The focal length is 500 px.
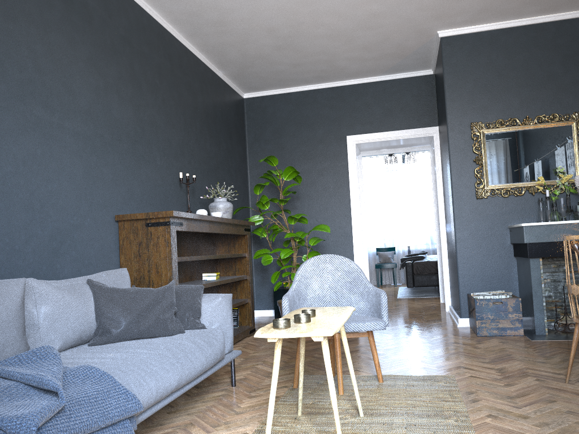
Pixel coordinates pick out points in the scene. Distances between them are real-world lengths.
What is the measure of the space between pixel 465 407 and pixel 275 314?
3.68 meters

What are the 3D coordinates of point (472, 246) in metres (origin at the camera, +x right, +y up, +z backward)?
(1.83, -0.22, -5.00)

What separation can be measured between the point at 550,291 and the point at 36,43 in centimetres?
470

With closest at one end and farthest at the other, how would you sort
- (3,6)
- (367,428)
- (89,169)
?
1. (367,428)
2. (3,6)
3. (89,169)

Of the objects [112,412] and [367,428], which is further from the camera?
[367,428]

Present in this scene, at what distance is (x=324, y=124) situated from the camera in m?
6.55

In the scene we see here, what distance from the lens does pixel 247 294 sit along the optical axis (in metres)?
5.19

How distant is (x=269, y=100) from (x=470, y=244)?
329cm

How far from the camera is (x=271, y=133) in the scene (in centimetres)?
671

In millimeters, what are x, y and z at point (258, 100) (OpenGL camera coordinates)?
(-416, 1685, -6769)

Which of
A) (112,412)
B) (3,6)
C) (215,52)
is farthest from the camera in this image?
(215,52)

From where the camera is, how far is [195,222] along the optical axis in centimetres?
394

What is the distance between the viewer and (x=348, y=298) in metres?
3.30

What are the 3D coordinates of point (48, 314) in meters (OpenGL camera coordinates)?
(-1.15, -0.43, -2.39)

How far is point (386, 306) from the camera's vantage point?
9.99 feet

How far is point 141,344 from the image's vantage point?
8.26ft

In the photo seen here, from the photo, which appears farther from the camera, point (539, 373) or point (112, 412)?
point (539, 373)

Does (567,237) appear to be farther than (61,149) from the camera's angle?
No

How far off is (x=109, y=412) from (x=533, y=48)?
5.03 metres

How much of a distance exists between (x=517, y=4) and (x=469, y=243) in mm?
2275

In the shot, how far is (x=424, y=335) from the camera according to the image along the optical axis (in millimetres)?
4620

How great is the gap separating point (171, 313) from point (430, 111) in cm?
464

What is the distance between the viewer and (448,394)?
2.79 meters
